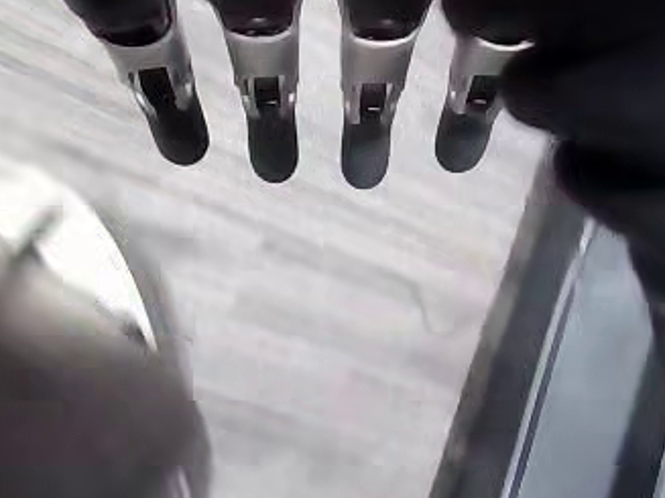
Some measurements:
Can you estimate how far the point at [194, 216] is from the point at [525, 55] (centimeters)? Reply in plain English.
51.0 centimetres
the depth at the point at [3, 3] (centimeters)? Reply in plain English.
Depth: 53.6 centimetres.
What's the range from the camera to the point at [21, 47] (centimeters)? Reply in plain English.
Roughly 53.6 centimetres from the viewpoint.
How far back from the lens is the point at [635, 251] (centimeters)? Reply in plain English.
Maybe 7.3 centimetres.
